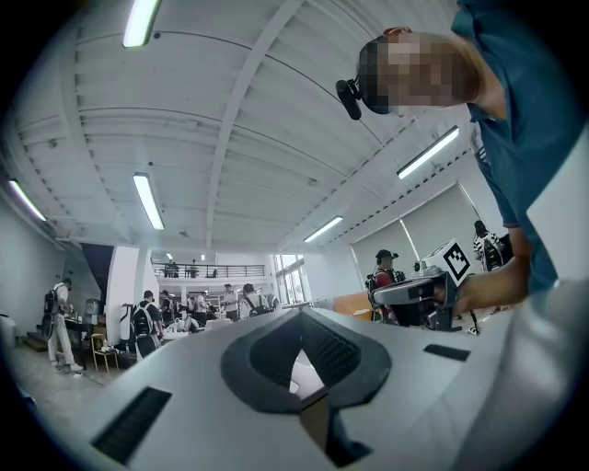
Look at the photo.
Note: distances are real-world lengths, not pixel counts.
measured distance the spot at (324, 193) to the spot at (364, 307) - 311 centimeters
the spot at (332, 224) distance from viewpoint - 267 centimeters
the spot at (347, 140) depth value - 145 centimeters
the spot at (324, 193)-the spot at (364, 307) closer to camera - the spot at (324, 193)
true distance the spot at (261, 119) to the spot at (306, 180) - 107 centimeters
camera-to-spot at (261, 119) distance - 110 centimeters
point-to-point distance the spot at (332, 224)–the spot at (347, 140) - 155 centimeters
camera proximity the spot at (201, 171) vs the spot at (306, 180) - the spot at (201, 171)
